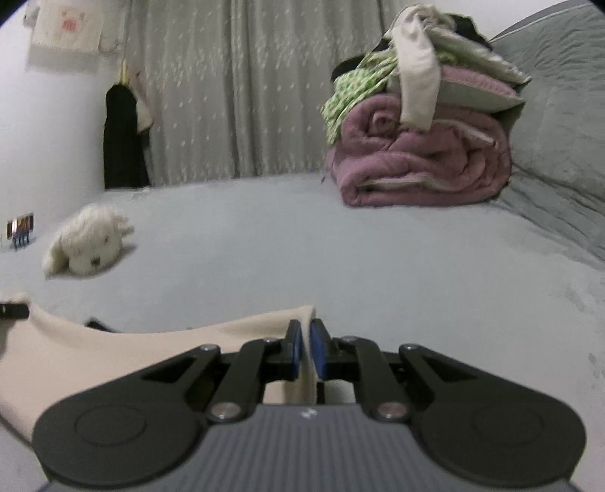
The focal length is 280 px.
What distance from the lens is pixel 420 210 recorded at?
2.107 ft

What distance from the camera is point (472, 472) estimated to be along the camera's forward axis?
1.26 inches

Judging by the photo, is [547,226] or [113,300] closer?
[113,300]

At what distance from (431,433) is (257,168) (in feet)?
7.776

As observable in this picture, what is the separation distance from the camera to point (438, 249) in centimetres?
43.1

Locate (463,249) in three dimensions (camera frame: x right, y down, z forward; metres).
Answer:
(0.259, -0.016, 0.421)

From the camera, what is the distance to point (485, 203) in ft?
2.228

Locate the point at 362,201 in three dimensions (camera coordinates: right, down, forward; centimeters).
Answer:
(13.8, -14.8, 69.7)

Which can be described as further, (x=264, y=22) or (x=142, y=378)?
(x=264, y=22)

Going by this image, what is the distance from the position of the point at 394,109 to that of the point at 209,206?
61.5cm

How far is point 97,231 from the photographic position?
1.387 ft

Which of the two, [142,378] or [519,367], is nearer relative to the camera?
[142,378]

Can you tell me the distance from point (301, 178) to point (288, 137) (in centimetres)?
118.3

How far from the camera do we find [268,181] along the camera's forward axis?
1165 millimetres

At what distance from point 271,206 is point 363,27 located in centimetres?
209.7

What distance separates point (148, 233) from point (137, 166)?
6.782ft

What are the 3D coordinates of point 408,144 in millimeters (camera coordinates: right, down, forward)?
(262, -300, 659)

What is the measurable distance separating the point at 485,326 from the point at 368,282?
159mm

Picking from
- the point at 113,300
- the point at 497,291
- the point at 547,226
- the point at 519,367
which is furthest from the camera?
the point at 547,226

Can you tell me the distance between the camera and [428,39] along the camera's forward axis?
0.526m

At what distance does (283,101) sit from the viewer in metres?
2.021

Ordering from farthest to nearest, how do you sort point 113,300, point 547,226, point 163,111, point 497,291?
point 163,111 → point 547,226 → point 113,300 → point 497,291

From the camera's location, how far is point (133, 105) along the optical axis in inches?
73.23
